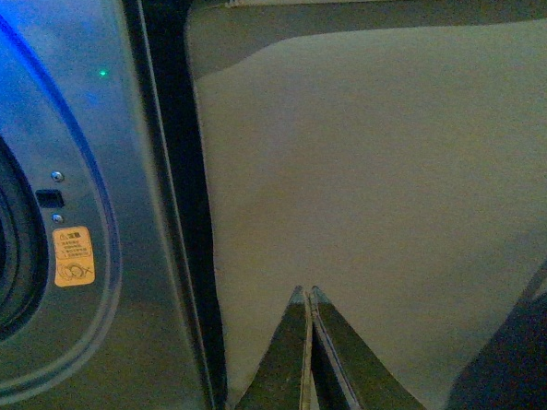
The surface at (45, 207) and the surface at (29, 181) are 1 inch apart.
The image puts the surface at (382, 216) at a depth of 12 inches.
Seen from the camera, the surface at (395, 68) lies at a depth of 10 inches.
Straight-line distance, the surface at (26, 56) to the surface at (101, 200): 4 inches.
